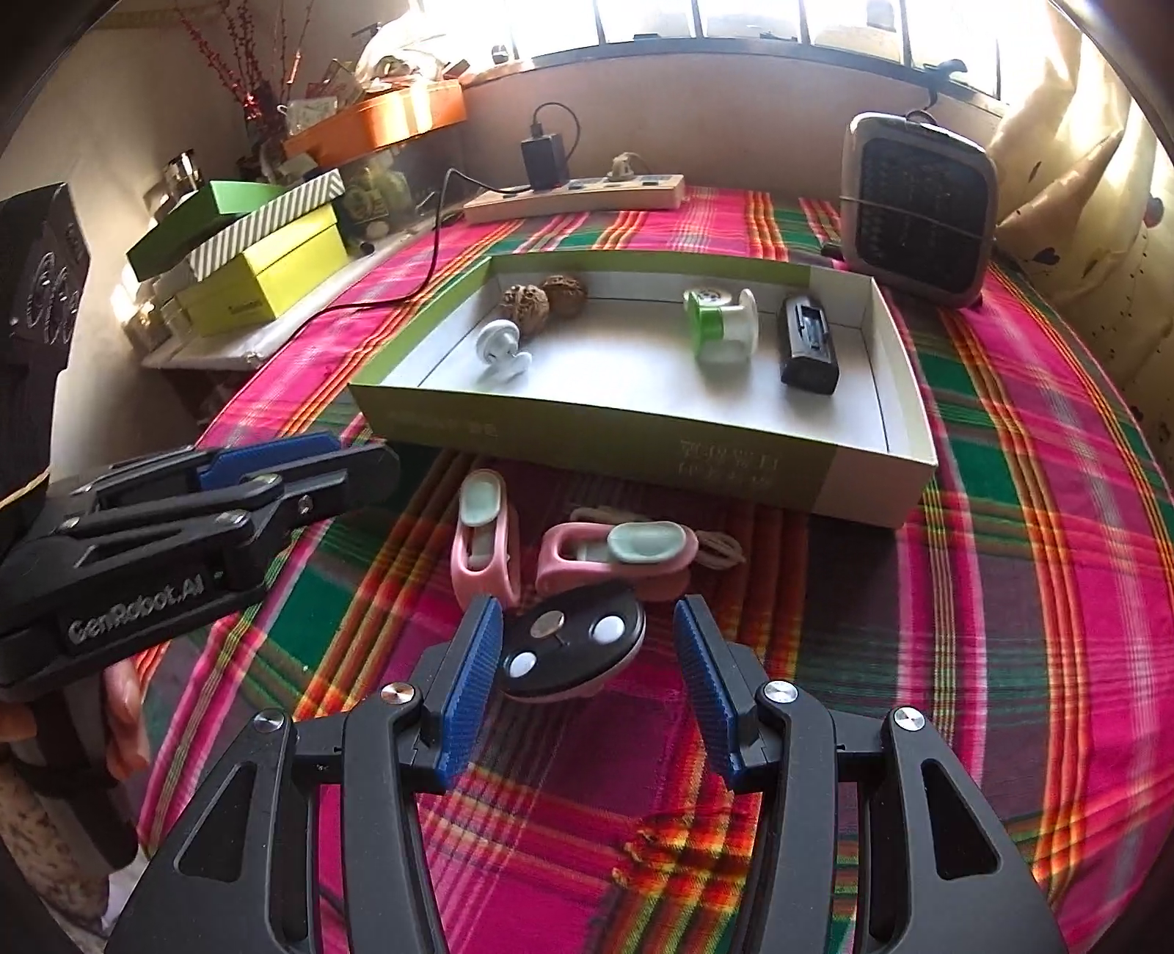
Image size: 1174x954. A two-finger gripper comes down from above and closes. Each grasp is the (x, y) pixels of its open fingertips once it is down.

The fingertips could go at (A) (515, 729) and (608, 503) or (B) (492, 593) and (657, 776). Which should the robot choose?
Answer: A

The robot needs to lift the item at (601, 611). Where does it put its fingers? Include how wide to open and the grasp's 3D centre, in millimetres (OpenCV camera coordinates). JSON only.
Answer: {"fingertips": [[500, 726], [660, 519]], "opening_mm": 85, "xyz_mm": [1, 38, 133]}

